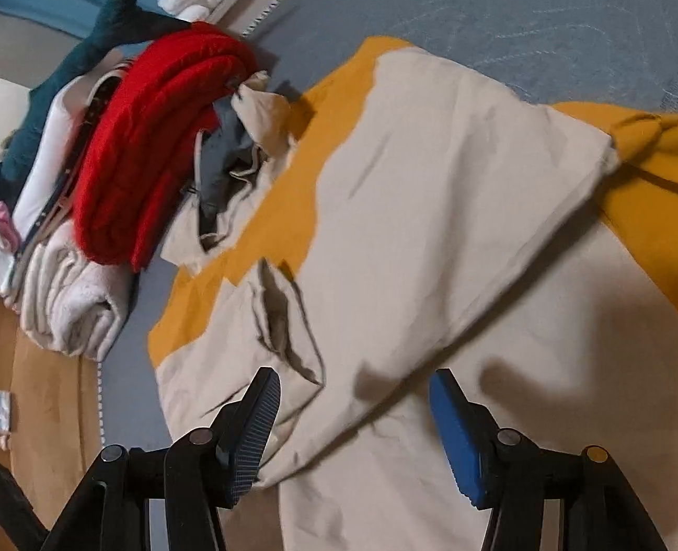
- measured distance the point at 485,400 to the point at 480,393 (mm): 4
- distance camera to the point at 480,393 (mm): 144
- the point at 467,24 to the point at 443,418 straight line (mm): 331
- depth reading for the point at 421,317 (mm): 149
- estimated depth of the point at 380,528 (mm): 147
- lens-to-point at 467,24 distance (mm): 224
